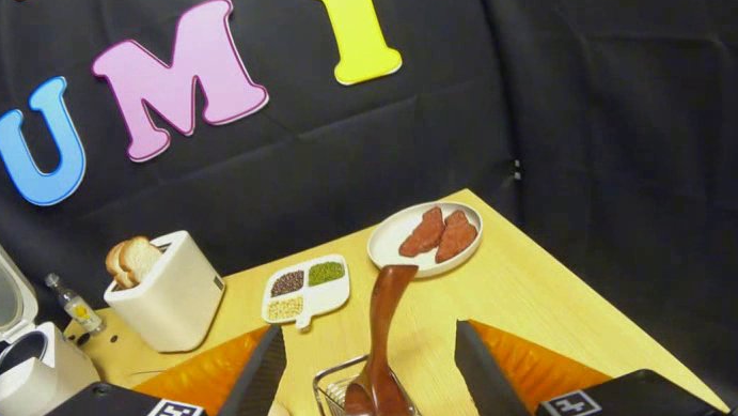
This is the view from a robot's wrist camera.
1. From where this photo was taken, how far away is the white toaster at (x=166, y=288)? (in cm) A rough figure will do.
47cm.
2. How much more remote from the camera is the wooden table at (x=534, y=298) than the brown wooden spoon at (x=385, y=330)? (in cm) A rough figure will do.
11cm.
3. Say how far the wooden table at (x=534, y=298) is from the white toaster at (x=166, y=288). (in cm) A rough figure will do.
54cm.
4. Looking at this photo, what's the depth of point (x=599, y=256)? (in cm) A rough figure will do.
76cm.
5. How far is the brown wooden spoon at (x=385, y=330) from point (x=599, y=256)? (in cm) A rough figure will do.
79cm.
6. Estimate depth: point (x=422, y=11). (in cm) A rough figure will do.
67cm.
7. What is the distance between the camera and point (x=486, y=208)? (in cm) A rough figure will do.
61cm.
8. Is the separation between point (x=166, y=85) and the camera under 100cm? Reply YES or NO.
YES.
